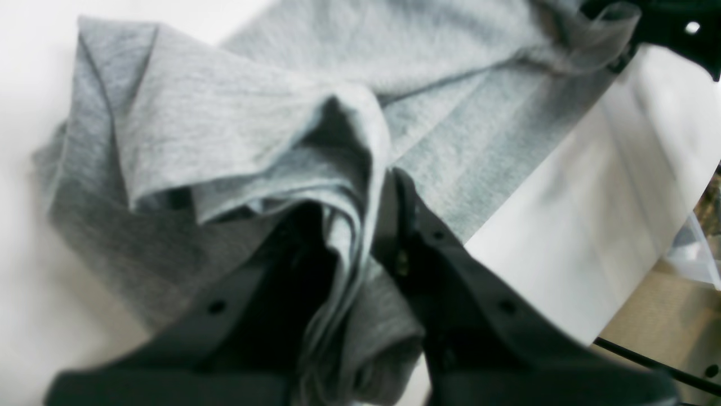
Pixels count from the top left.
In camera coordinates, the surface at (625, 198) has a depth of 24.9 centimeters.
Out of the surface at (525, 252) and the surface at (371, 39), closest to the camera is the surface at (371, 39).
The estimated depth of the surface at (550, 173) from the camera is 23.2 centimeters.
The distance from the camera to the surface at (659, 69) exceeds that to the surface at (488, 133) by 3.4 centimeters.
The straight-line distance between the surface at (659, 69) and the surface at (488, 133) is 17.1 centimeters.
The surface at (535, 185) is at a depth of 23.1 centimeters.
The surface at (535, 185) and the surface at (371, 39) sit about 15.8 centimeters from each other.
